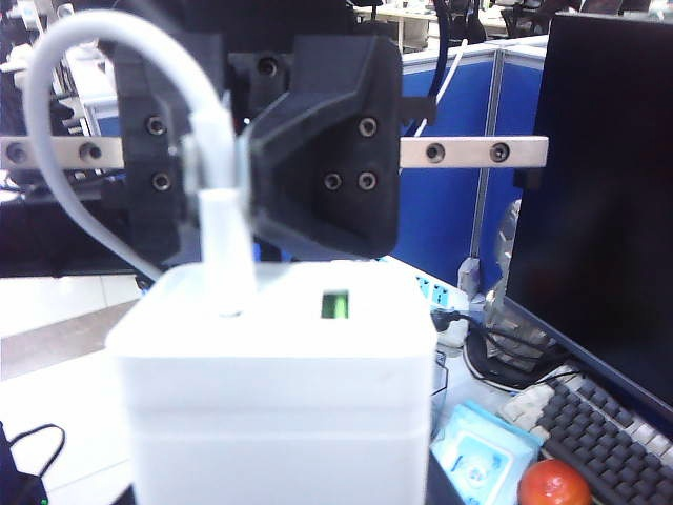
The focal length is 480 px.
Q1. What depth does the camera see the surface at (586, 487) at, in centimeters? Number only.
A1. 54.9

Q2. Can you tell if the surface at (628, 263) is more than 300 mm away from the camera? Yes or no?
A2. Yes.

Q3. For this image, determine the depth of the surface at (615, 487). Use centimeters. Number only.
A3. 56.8

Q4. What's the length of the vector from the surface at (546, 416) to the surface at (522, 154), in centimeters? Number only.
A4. 58.7

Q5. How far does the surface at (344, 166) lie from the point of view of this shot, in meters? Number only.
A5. 0.145

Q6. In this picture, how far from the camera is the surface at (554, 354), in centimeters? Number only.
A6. 72.5

